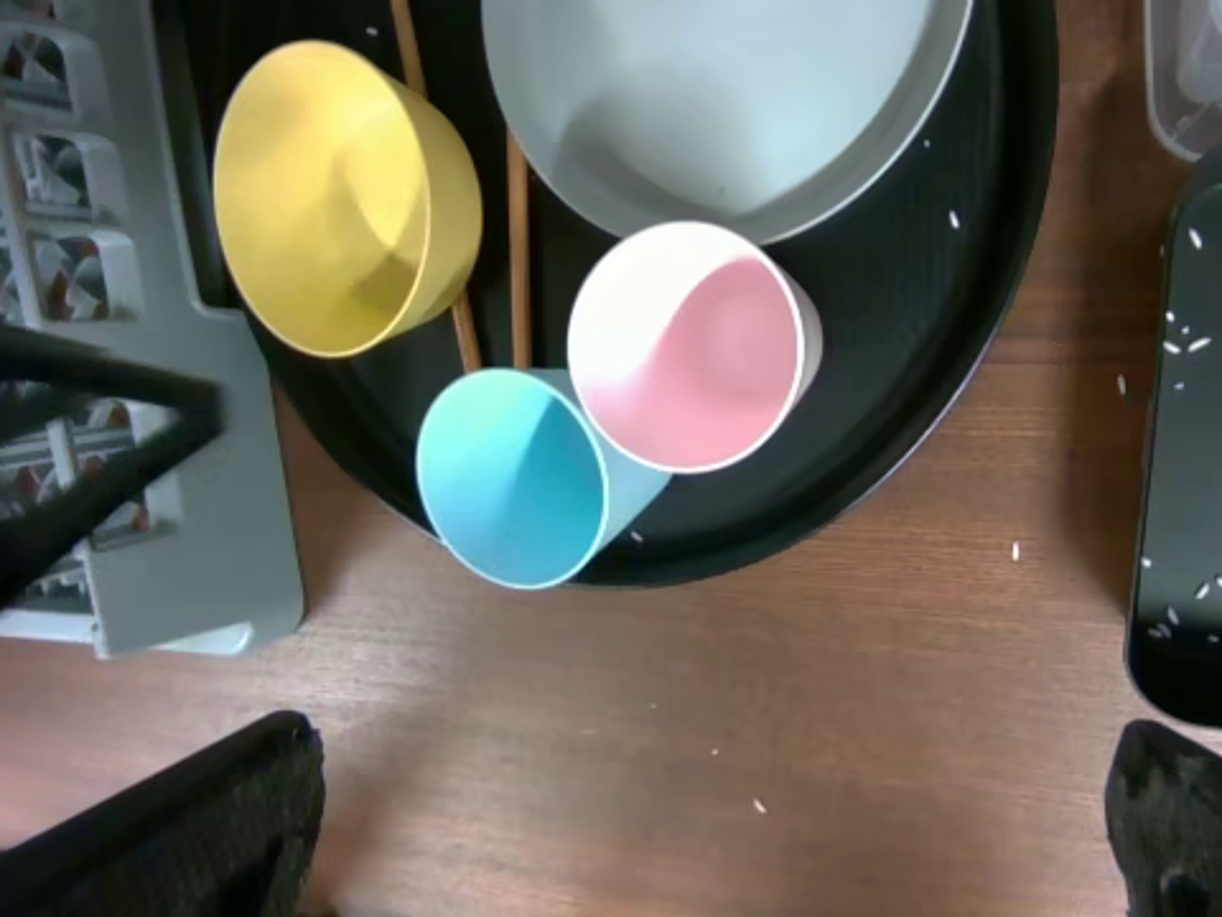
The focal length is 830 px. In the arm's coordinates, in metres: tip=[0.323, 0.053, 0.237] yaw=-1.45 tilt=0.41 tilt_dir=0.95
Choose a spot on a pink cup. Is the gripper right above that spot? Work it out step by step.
Pink cup: pixel (693, 347)
Going straight down, the gripper lands at: (898, 462)
Offset right in the image ≈ -0.072 m
Offset up in the image ≈ 0.041 m
Image right, in the arm's axes = (cos(yaw), sin(yaw)) = (cos(-1.45), sin(-1.45)) = (0.121, -0.993)
Image up, in the arm's axes = (-sin(yaw), cos(yaw)) = (0.993, 0.121)
Move = offset right · image right + offset up · image up = -0.072 · (0.121, -0.993) + 0.041 · (0.993, 0.121) = (0.032, 0.076) m
Goal = tip + move = (0.323, 0.053) + (0.032, 0.076) = (0.355, 0.129) m
Distance to move = √(0.032² + 0.076²) = 0.082 m
Lined up (within 0.02 m)? 0.082 ≥ 0.02, so no
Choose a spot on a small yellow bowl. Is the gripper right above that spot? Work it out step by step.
Small yellow bowl: pixel (347, 189)
Going straight down, the gripper lands at: (898, 462)
Offset right in the image ≈ -0.252 m
Offset up in the image ≈ 0.110 m
Image right, in the arm's axes = (cos(yaw), sin(yaw)) = (cos(-1.45), sin(-1.45)) = (0.121, -0.993)
Image up, in the arm's axes = (-sin(yaw), cos(yaw)) = (0.993, 0.121)
Move = offset right · image right + offset up · image up = -0.252 · (0.121, -0.993) + 0.110 · (0.993, 0.121) = (0.079, 0.264) m
Goal = tip + move = (0.323, 0.053) + (0.079, 0.264) = (0.402, 0.317) m
Distance to move = √(0.079² + 0.264²) = 0.276 m
Lined up (within 0.02 m)? 0.276 ≥ 0.02, so no
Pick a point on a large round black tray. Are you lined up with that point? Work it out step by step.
Large round black tray: pixel (907, 278)
Going straight down, the gripper lands at: (898, 462)
Offset right in the image ≈ -0.001 m
Offset up in the image ≈ 0.067 m
Image right, in the arm's axes = (cos(yaw), sin(yaw)) = (cos(-1.45), sin(-1.45)) = (0.121, -0.993)
Image up, in the arm's axes = (-sin(yaw), cos(yaw)) = (0.993, 0.121)
Move = offset right · image right + offset up · image up = -0.001 · (0.121, -0.993) + 0.067 · (0.993, 0.121) = (0.066, 0.009) m
Goal = tip + move = (0.323, 0.053) + (0.066, 0.009) = (0.389, 0.062) m
Distance to move = √(0.066² + 0.009²) = 0.067 m
Lined up (within 0.02 m)? 0.067 ≥ 0.02, so no
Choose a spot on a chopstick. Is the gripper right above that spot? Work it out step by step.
Chopstick: pixel (467, 340)
Going straight down, the gripper lands at: (898, 462)
Offset right in the image ≈ -0.191 m
Offset up in the image ≈ 0.042 m
Image right, in the arm's axes = (cos(yaw), sin(yaw)) = (cos(-1.45), sin(-1.45)) = (0.121, -0.993)
Image up, in the arm's axes = (-sin(yaw), cos(yaw)) = (0.993, 0.121)
Move = offset right · image right + offset up · image up = -0.191 · (0.121, -0.993) + 0.042 · (0.993, 0.121) = (0.019, 0.195) m
Goal = tip + move = (0.323, 0.053) + (0.019, 0.195) = (0.342, 0.248) m
Distance to move = √(0.019² + 0.195²) = 0.196 m
Lined up (within 0.02 m)? 0.196 ≥ 0.02, so no
